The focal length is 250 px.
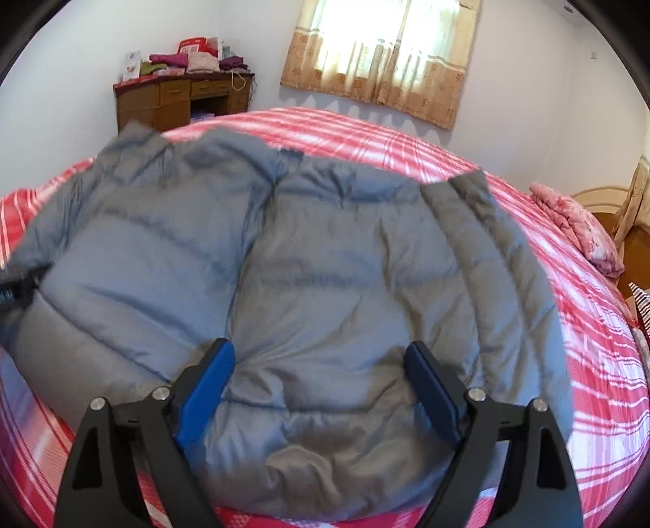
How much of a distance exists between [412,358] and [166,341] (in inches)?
4.11

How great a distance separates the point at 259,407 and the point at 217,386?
0.058 feet

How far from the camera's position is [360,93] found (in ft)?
5.140

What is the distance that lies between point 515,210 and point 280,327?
2.455ft

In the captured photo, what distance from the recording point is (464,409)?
60mm

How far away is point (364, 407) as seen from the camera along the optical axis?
3.41 inches

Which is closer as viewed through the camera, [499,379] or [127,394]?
[127,394]

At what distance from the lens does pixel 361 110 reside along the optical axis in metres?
1.720

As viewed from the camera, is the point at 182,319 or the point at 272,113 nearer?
the point at 182,319

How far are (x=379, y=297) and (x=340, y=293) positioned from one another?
0.067 ft

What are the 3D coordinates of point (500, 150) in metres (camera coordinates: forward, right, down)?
(1.445, 1.528, -1.047)

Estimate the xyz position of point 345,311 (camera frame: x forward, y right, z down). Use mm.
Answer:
(116, 14, 16)

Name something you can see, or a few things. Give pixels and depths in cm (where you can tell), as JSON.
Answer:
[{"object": "pink floral textile", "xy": [581, 232]}, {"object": "grey puffer jacket", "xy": [325, 284], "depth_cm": 12.6}]

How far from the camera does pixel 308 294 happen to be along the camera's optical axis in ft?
0.398

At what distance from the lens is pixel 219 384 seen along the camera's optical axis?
0.082 m

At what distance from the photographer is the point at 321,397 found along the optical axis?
0.086 m

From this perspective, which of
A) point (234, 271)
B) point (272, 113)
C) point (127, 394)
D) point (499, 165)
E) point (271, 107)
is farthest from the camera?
point (271, 107)

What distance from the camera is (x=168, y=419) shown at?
2.17 inches
